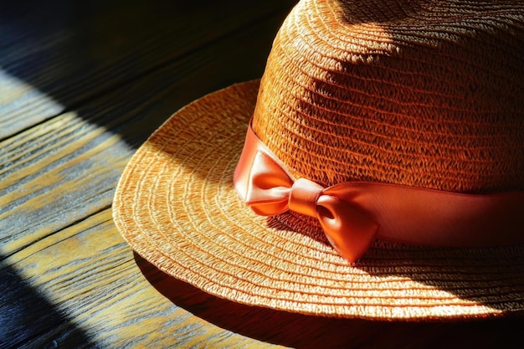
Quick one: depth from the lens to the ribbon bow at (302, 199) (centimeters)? 62.8 centimeters
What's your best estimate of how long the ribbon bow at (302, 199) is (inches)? 3.3 inches
